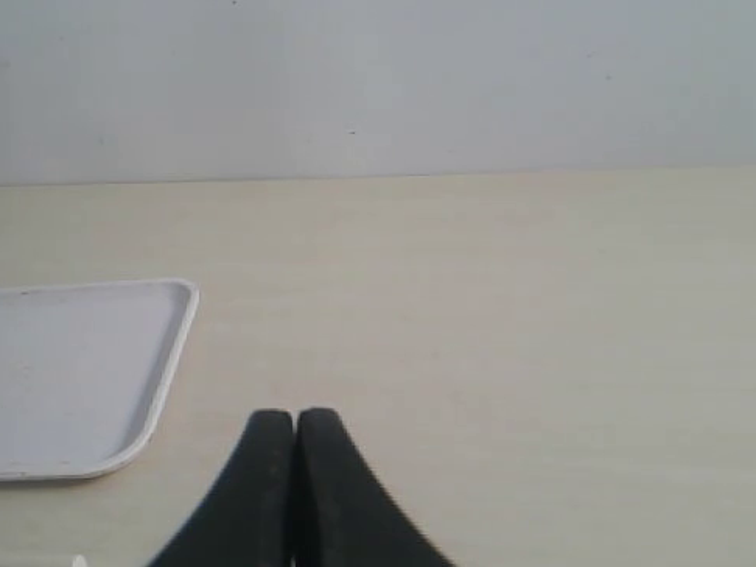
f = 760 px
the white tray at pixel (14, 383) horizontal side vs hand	left
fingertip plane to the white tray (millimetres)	321
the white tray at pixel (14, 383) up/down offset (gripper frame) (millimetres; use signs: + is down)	169
